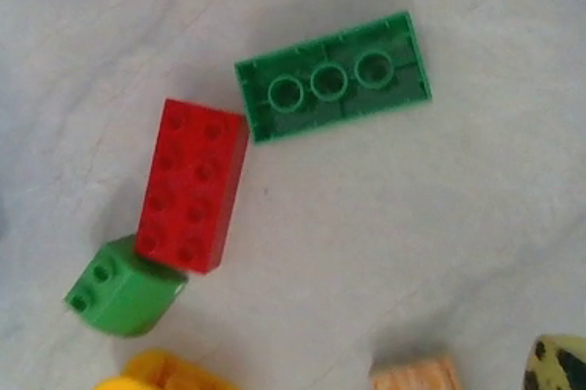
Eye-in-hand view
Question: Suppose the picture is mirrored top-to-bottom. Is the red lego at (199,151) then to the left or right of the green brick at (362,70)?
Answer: left

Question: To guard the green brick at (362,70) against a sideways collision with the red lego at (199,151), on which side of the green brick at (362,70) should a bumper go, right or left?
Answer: left

